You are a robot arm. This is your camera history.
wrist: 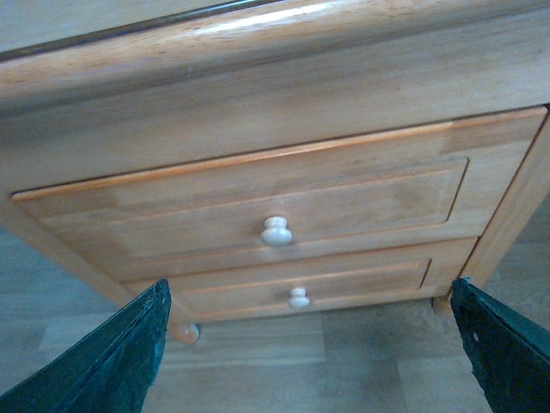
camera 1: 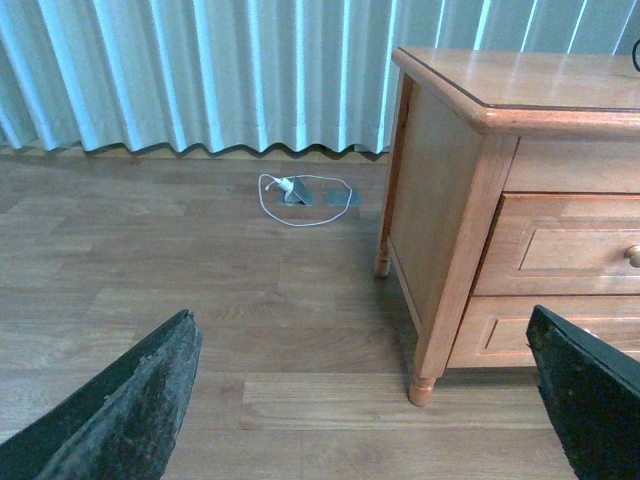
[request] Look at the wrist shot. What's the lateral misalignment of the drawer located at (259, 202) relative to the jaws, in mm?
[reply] Left 21 millimetres
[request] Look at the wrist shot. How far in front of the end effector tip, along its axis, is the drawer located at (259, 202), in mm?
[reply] 153 millimetres
